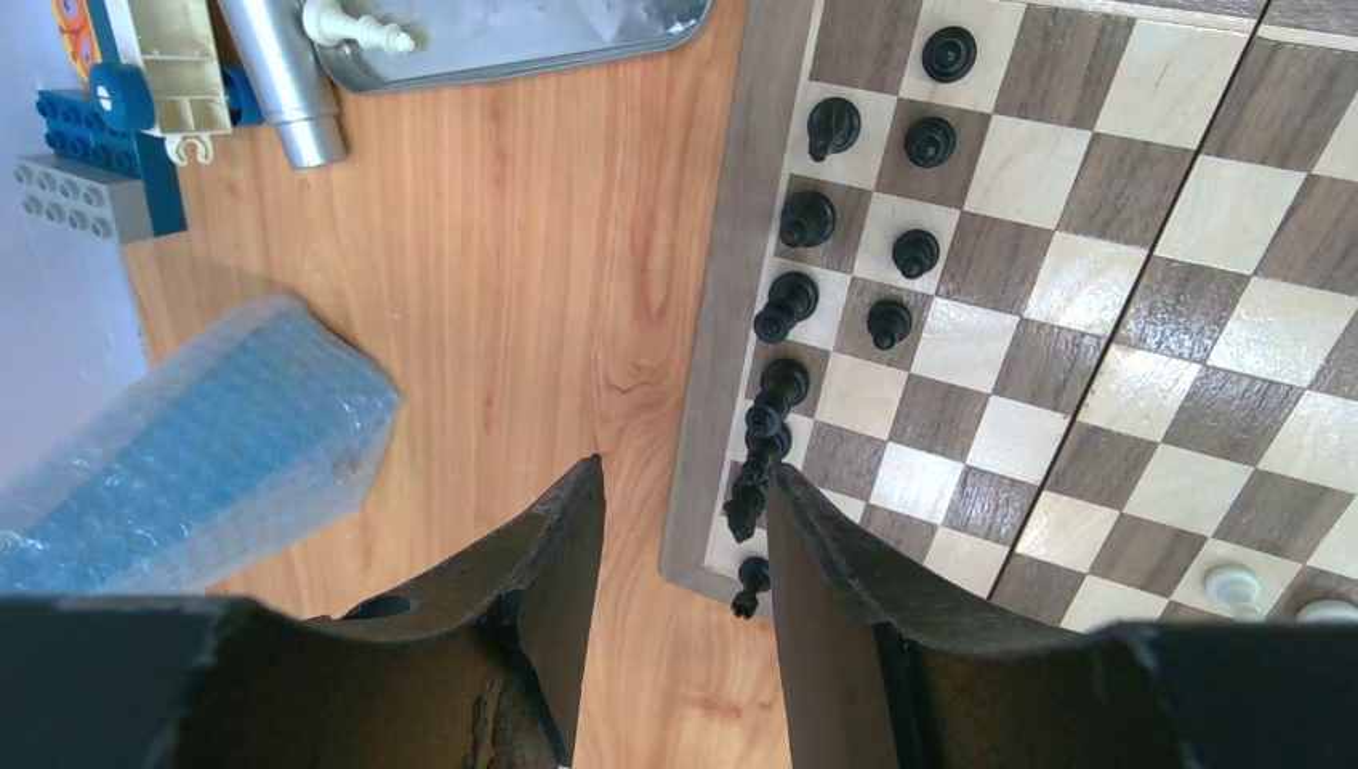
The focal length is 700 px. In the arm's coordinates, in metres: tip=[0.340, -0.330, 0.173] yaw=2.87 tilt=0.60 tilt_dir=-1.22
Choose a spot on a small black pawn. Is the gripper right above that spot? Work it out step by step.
Small black pawn: at (795, 295)
Where the gripper would land: (797, 329)
Offset right in the picture: about -0.005 m
Offset up in the picture: about 0.008 m
Picture right, in the arm's axes = (cos(yaw), sin(yaw)) = (cos(2.87), sin(2.87)) = (-0.963, 0.268)
Picture up, in the arm's axes = (-sin(yaw), cos(yaw)) = (-0.268, -0.963)
Move = offset right * picture right + offset up * picture up = -0.005 * (-0.963, 0.268) + 0.008 * (-0.268, -0.963) = (0.003, -0.009) m
Target = tip + move = (0.340, -0.330) + (0.003, -0.009) = (0.343, -0.339) m
Length of the move = sqrt(0.003^2 + (-0.009)^2) = 0.009 m
Lined up (within 0.02 m)? 0.009 < 0.02, so yes
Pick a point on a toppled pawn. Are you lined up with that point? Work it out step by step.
Toppled pawn: at (785, 380)
Where the gripper would land: (797, 329)
Offset right in the picture: about -0.006 m
Offset up in the picture: about -0.027 m
Picture right, in the arm's axes = (cos(yaw), sin(yaw)) = (cos(2.87), sin(2.87)) = (-0.963, 0.268)
Picture up, in the arm's axes = (-sin(yaw), cos(yaw)) = (-0.268, -0.963)
Move = offset right * picture right + offset up * picture up = -0.006 * (-0.963, 0.268) + (-0.027) * (-0.268, -0.963) = (0.013, 0.024) m
Target = tip + move = (0.340, -0.330) + (0.013, 0.024) = (0.353, -0.306) m
Length of the move = sqrt(0.013^2 + 0.024^2) = 0.027 m
Lined up (within 0.02 m)? 0.027 >= 0.02, so no
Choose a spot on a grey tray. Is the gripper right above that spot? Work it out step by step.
Grey tray: at (482, 39)
Where the gripper would land: (797, 329)
Offset right in the picture: about -0.150 m
Offset up in the picture: about 0.093 m
Picture right, in the arm's axes = (cos(yaw), sin(yaw)) = (cos(2.87), sin(2.87)) = (-0.963, 0.268)
Picture up, in the arm's axes = (-sin(yaw), cos(yaw)) = (-0.268, -0.963)
Move = offset right * picture right + offset up * picture up = -0.150 * (-0.963, 0.268) + 0.093 * (-0.268, -0.963) = (0.120, -0.130) m
Target = tip + move = (0.340, -0.330) + (0.120, -0.130) = (0.460, -0.460) m
Length of the move = sqrt(0.120^2 + (-0.130)^2) = 0.177 m
Lined up (within 0.02 m)? 0.177 >= 0.02, so no
